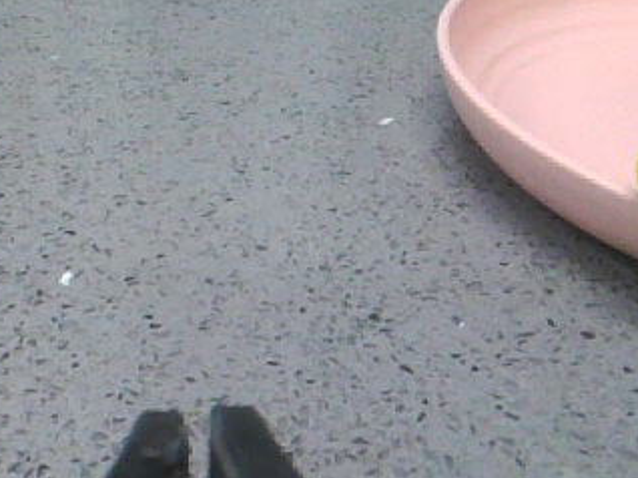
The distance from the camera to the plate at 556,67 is 32.3 cm.
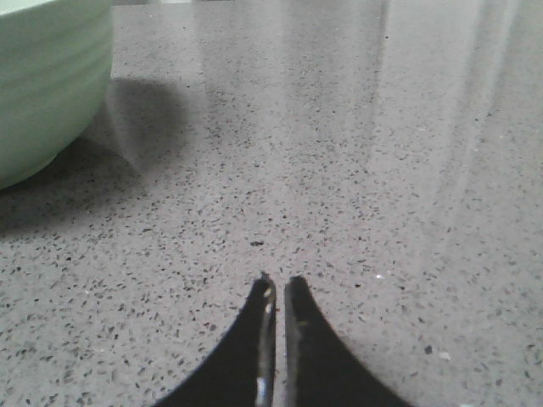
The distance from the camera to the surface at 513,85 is 32.0 cm.
